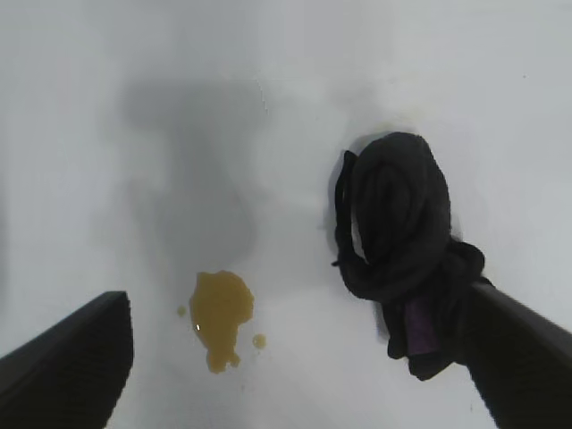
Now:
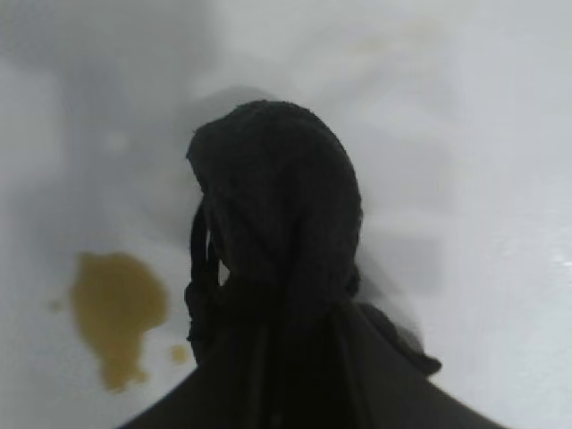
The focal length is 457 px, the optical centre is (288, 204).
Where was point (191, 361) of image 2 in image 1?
[270, 345]
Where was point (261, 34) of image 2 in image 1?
[308, 127]
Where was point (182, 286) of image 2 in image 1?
[262, 293]
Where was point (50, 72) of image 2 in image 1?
[182, 160]
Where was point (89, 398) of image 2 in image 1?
[201, 376]
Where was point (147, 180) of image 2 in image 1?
[239, 223]
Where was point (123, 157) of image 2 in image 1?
[224, 209]
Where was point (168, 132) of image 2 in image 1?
[252, 192]
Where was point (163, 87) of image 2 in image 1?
[249, 164]
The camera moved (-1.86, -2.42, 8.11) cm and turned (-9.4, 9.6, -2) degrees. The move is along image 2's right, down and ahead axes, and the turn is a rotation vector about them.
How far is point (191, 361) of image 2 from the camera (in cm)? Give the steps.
In image 1: (270, 345)
Lens distortion: small
Corrected for the turn = (270, 345) rotated by (9.4, -9.6, 2) degrees = (190, 266)
Disparity in y = 266 - 361 = -95 px
Pixels from centre = 266 - 204 = 62 px
Depth = (focal length * move down - pixels from centre * move ahead) / disparity = (457 * (-2.42) - 62 * 8.11) / (-95) = (-1105.94 - 502.82) / (-95) = -1608.76 / (-95) = 16.9 cm
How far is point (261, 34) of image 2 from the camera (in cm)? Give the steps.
In image 1: (308, 127)
Lens distortion: small
Corrected for the turn = (308, 127) rotated by (9.4, -9.6, 2) degrees = (234, 45)
Disparity in x = 234 - 261 = -27 px
Pixels from centre = 234 - 288 = -54 px
Depth = (focal length * move right - pixels from centre * move ahead) / disparity = (457 * (-1.86) - (-54) * 8.11) / (-27) = (-850.02 - (-437.94)) / (-27) = -412.08 / (-27) = 15.3 cm
